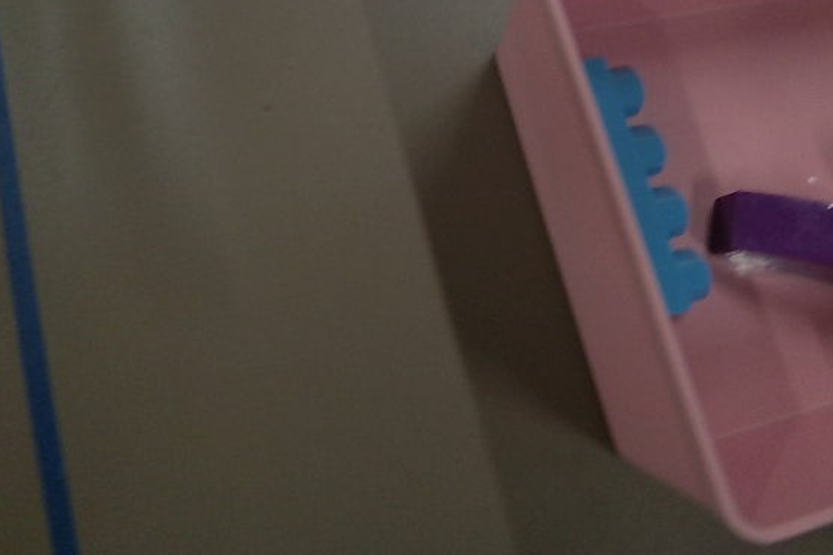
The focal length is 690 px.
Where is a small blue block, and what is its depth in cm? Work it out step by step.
Location: (640, 152)
Endpoints: (612, 67), (692, 302)
Span in pixels = sqrt((692 - 612)^2 + (302 - 67)^2) = 248 px
Physical span ≈ 11.9 cm
Distance from the camera = focal length * physical span / span in pixels = 690 * 11.9 / 248 = 33.1 cm
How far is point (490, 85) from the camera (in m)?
0.36
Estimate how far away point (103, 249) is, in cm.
31.4
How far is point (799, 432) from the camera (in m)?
0.33
